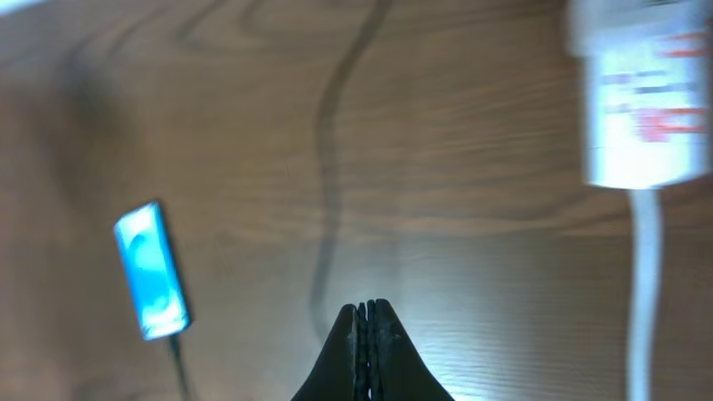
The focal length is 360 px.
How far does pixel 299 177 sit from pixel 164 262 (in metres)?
0.205

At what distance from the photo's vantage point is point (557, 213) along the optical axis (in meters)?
0.303

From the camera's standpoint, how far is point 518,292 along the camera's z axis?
314 mm

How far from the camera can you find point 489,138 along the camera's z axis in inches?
12.58

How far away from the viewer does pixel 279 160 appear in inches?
15.29

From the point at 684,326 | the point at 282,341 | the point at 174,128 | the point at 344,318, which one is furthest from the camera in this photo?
the point at 174,128

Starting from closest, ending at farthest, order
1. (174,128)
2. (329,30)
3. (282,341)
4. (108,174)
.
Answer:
(329,30) < (282,341) < (174,128) < (108,174)

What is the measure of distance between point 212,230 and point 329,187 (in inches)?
6.09

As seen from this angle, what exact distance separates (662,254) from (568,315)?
84mm

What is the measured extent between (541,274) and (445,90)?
0.183m

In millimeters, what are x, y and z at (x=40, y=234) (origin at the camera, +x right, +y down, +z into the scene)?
(-452, 52, 518)

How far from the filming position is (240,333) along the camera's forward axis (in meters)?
0.410

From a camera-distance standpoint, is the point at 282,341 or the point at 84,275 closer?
the point at 282,341

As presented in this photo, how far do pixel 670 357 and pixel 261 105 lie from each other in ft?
1.408

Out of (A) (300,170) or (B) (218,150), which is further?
(B) (218,150)

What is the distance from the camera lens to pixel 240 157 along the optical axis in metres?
0.405

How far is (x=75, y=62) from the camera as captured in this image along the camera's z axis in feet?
1.600

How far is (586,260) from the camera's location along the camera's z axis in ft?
0.973

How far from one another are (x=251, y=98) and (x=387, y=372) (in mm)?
381

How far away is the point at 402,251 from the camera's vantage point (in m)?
0.347

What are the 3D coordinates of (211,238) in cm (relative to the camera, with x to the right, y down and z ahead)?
(-16.5, 4.7, 42.0)

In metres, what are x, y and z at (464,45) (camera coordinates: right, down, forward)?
(0.100, -0.139, 0.325)

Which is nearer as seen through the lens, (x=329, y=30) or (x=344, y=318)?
(x=344, y=318)
